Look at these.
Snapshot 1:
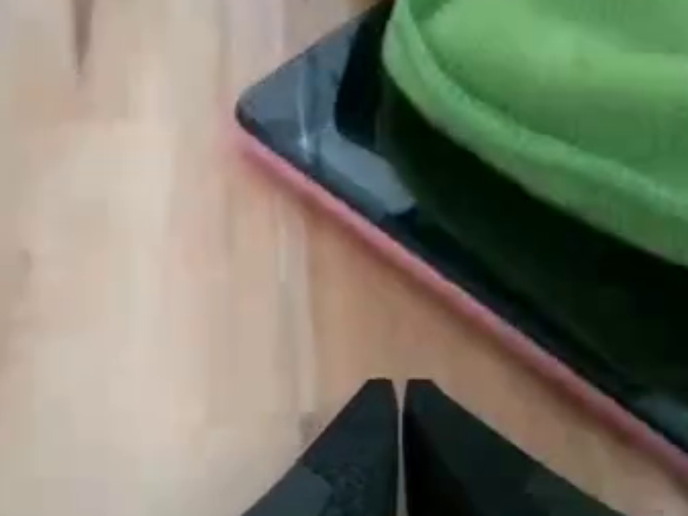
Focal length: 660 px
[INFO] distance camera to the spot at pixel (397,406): 3.7 inches
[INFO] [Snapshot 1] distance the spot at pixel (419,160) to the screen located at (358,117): 0.7 inches
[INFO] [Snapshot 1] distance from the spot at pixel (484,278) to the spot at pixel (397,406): 2.0 inches
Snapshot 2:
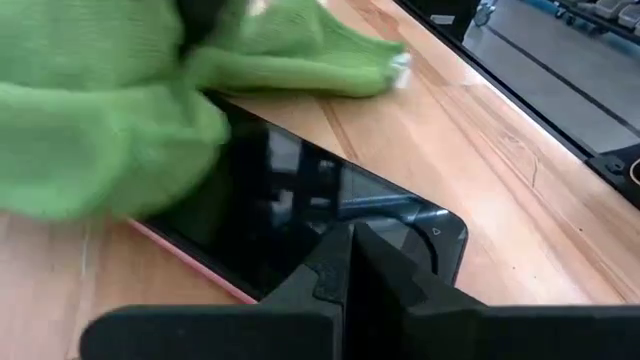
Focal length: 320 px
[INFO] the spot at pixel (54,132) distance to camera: 4.4 inches
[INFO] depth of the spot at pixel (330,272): 2.8 inches
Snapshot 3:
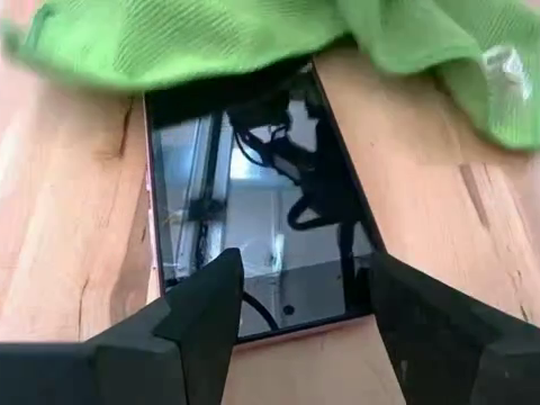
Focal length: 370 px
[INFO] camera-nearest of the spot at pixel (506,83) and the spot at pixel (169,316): The spot at pixel (169,316)
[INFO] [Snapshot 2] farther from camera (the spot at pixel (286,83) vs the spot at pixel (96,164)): The spot at pixel (286,83)
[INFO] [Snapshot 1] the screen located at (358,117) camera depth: 6.3 inches
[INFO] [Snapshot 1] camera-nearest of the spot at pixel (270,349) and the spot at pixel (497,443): The spot at pixel (497,443)
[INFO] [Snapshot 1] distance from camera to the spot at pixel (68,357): 5.2 inches
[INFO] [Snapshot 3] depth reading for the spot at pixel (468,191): 5.5 inches
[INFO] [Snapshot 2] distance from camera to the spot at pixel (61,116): 4.4 inches
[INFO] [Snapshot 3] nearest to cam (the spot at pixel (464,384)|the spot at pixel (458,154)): The spot at pixel (464,384)
